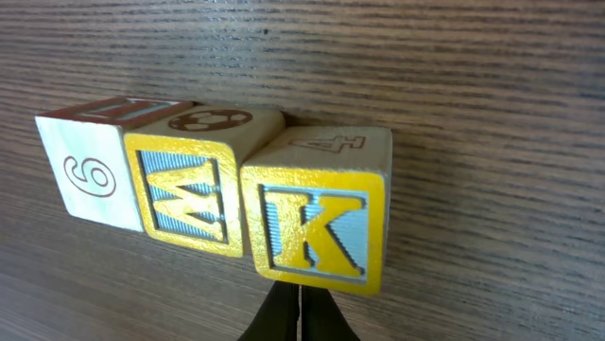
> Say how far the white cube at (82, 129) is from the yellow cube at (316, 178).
About 59 millimeters.
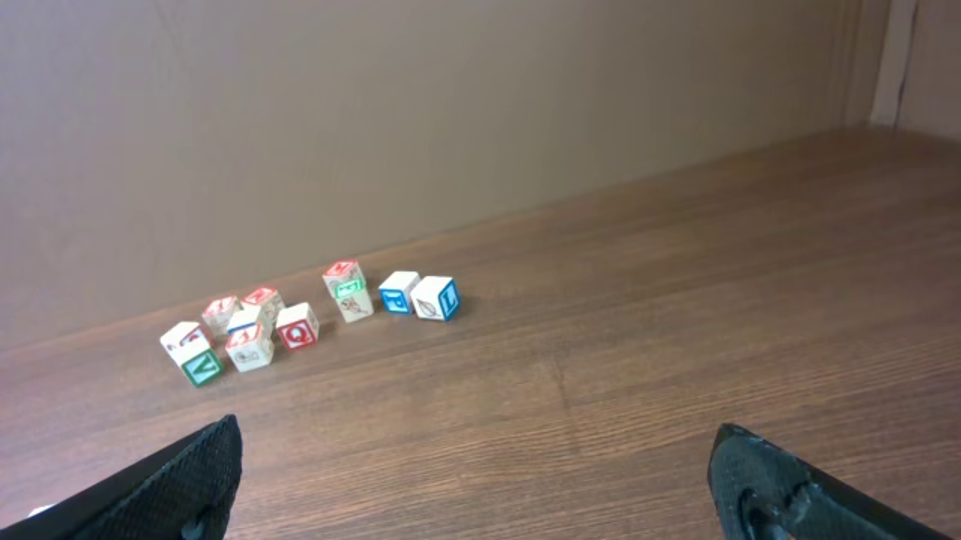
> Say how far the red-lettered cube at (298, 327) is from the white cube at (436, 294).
About 140 millimeters.
